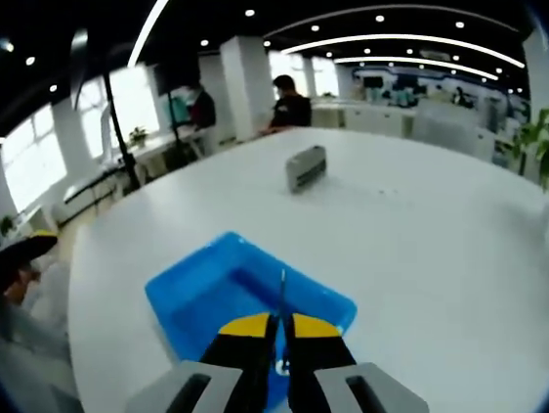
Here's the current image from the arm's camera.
* **the surface at (408, 122) rearward offset from the surface at (271, 221):** 171.7 cm
* **distance camera to the surface at (263, 64):** 331.1 cm
* **the surface at (210, 267) camera distance:** 22.7 cm
* **depth of the surface at (140, 66):** 265.5 cm
* **range the surface at (271, 221) to the surface at (140, 66):** 443.2 cm
* **the surface at (173, 260) depth estimate:** 28.6 cm
* **depth at the surface at (362, 309):** 17.8 cm
* **the surface at (263, 64)–the surface at (173, 260) distance:** 415.0 cm
